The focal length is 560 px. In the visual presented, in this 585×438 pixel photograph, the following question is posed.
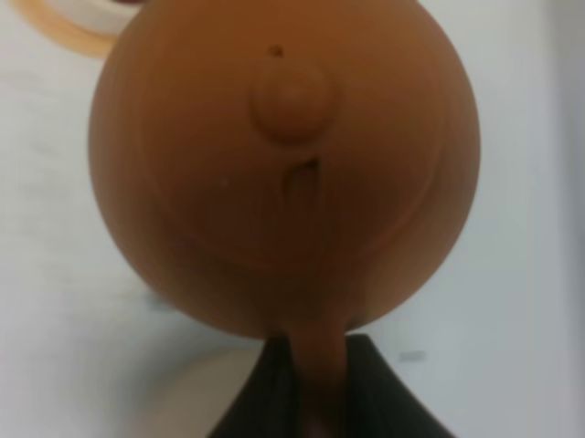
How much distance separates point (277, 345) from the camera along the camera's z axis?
0.111m

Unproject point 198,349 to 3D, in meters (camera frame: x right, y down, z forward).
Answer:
(-0.045, 0.061, 0.264)

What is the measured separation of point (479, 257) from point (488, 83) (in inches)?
4.81

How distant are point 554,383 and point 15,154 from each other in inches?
16.92

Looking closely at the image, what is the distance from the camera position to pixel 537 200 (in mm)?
435

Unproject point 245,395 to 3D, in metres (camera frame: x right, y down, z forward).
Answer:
(-0.008, 0.029, 0.093)

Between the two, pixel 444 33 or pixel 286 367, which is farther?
pixel 444 33

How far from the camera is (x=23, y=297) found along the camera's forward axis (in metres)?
0.219

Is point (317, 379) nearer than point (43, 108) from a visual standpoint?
Yes

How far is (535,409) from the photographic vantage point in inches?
17.31

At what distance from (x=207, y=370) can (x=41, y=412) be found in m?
0.072

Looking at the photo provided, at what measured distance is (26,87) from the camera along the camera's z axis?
0.214 metres

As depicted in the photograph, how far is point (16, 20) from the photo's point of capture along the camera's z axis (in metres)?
0.209

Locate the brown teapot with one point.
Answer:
(284,163)

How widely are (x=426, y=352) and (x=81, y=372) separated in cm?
21.6

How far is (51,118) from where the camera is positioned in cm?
22.0

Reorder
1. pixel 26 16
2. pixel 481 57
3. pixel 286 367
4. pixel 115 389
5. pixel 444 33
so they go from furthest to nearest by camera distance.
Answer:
1. pixel 481 57
2. pixel 444 33
3. pixel 115 389
4. pixel 26 16
5. pixel 286 367

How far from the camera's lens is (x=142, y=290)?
24.7cm
